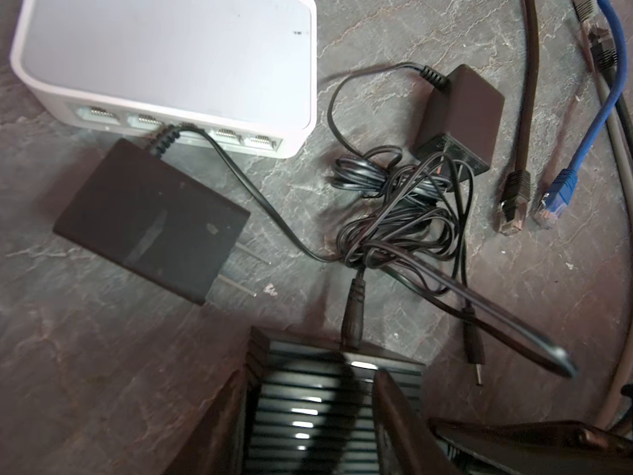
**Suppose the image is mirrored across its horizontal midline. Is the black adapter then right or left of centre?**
Left

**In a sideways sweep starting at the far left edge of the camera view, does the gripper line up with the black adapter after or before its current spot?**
Before

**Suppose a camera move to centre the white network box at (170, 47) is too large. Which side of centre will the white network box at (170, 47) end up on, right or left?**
Right

